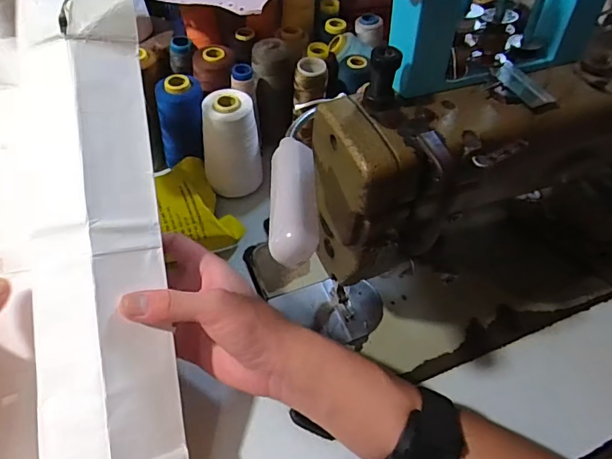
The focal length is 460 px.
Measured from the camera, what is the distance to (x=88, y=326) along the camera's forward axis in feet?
0.94

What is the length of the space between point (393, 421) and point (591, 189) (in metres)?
0.29

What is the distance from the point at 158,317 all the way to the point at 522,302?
32.7 cm

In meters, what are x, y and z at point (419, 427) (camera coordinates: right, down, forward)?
(0.072, 0.125, 0.303)

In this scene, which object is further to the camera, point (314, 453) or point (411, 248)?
point (314, 453)

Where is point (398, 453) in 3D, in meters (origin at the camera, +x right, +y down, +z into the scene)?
(0.059, 0.142, 0.304)

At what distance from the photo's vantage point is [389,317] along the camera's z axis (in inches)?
16.74

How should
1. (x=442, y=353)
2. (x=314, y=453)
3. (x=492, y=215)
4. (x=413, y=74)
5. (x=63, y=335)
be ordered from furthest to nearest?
1. (x=492, y=215)
2. (x=442, y=353)
3. (x=314, y=453)
4. (x=63, y=335)
5. (x=413, y=74)

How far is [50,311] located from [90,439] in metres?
0.08

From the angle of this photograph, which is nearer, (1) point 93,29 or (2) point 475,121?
(2) point 475,121

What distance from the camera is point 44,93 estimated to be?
307 millimetres

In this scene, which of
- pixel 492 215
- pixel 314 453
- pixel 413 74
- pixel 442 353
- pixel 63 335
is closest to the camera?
pixel 413 74

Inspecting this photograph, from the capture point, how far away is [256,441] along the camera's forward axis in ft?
1.18

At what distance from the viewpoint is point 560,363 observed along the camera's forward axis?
1.316 ft

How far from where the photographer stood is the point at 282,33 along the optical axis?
532 mm

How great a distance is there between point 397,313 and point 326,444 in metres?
0.13

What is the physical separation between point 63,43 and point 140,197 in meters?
0.12

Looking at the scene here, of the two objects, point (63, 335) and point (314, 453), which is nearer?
point (63, 335)

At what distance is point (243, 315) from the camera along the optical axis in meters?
0.30

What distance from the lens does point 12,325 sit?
0.32m

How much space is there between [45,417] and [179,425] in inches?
3.17

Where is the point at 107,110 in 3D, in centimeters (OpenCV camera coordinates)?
(-13.5, -8.1, 30.7)

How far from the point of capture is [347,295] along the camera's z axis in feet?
1.41
